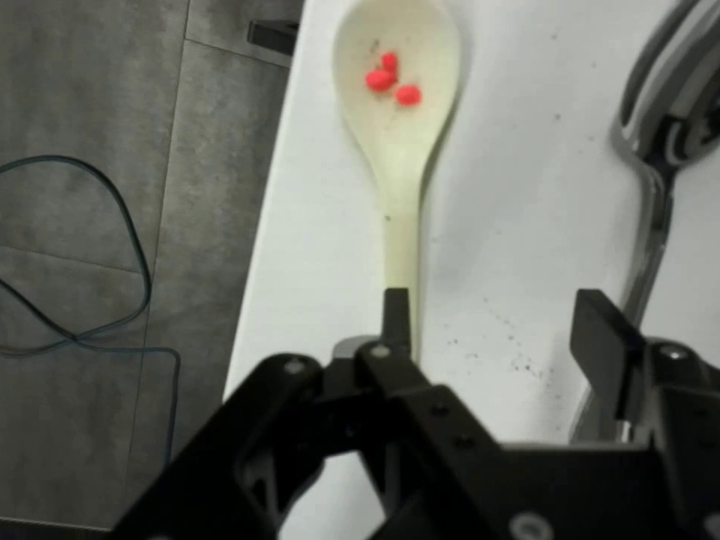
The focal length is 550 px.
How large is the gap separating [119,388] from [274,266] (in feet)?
3.872

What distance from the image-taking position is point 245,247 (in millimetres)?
1104

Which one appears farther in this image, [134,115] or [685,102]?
[134,115]

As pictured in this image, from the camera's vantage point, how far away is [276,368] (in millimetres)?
116

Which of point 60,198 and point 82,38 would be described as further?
point 60,198

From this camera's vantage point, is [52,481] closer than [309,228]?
No

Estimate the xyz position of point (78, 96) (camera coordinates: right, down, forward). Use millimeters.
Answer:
(-482, -298, 976)

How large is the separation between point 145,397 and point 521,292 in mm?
1202

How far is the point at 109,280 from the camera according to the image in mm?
1122

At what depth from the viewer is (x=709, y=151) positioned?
6.90 inches

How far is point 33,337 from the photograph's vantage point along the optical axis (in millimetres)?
1168

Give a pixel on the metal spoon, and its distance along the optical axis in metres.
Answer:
(659, 207), 0.178 metres

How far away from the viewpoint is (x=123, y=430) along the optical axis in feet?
4.193

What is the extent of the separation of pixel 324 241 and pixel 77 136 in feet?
3.212

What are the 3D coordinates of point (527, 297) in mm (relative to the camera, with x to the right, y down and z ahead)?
(61, 10, 198)

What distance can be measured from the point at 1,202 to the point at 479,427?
1182 millimetres

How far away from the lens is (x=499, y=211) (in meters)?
0.183

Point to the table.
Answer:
[515, 248]

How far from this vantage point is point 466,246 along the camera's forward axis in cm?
18.8
